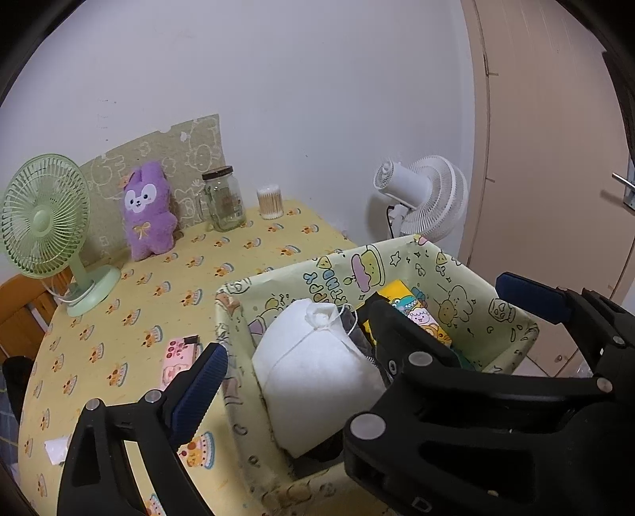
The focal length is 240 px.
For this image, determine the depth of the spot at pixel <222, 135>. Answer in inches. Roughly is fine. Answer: 20 in from the camera.
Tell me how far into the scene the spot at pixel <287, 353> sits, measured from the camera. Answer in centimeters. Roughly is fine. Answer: I'd say 15 cm.
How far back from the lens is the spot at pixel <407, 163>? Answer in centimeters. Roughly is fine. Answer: Close to 79 cm.
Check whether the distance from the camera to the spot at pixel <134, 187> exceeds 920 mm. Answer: no
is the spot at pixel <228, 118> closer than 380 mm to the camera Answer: no
